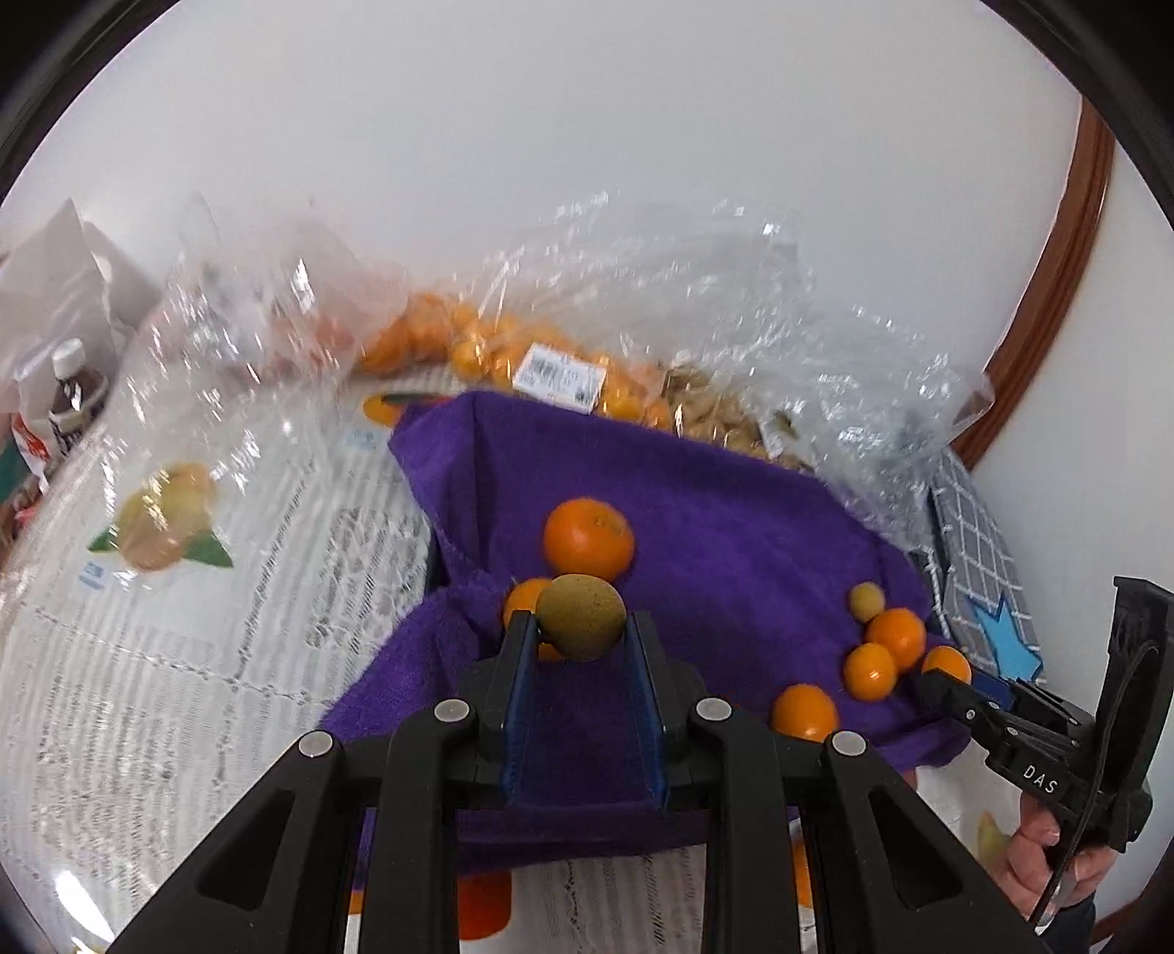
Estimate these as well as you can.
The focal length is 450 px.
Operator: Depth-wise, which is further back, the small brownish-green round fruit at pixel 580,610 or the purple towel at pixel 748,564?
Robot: purple towel
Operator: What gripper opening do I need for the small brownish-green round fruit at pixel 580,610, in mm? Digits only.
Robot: 25
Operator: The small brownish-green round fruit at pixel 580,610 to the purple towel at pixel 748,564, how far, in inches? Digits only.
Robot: 6.8
